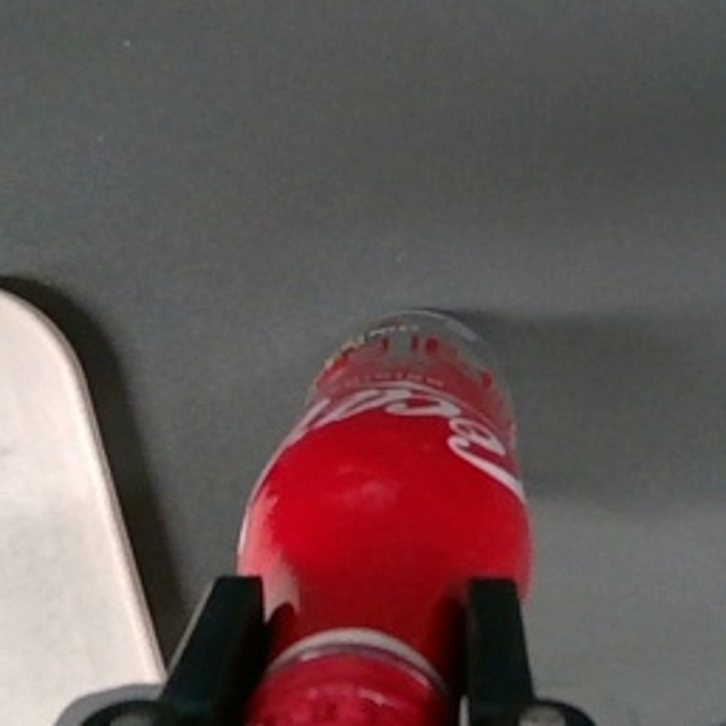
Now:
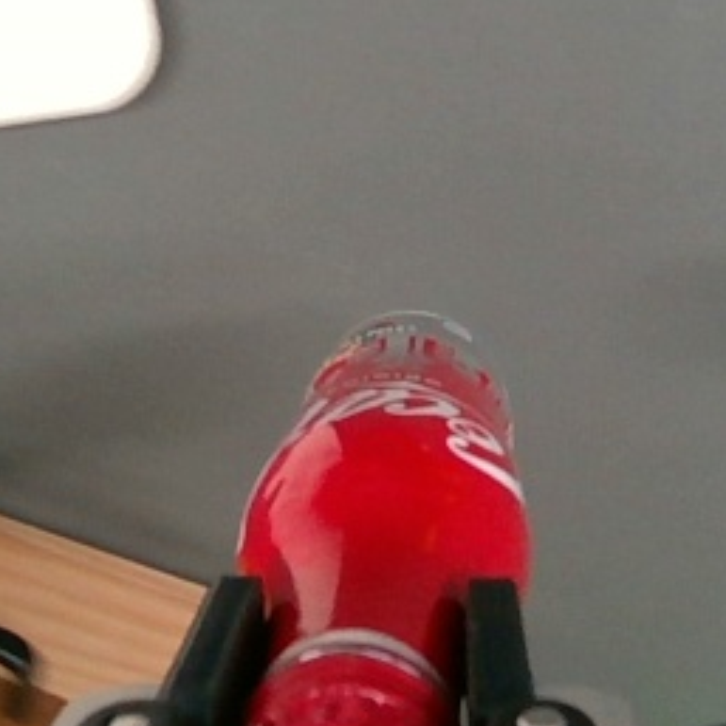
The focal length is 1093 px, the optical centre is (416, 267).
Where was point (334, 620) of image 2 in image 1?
moved
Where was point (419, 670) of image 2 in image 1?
moved
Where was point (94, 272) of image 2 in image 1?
out of view
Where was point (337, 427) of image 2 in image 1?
moved
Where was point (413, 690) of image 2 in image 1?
moved
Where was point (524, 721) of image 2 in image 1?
on the gripper
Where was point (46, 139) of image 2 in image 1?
out of view
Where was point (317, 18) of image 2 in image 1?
out of view
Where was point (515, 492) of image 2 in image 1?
moved
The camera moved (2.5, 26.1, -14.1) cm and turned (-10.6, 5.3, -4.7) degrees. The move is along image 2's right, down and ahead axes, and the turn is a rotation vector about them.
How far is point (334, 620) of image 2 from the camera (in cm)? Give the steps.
Match in image 1: it moved, so can't triangulate
Estimated depth ≈ 13.9 cm
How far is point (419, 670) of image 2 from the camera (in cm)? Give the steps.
Match in image 1: it moved, so can't triangulate
Estimated depth ≈ 13.0 cm
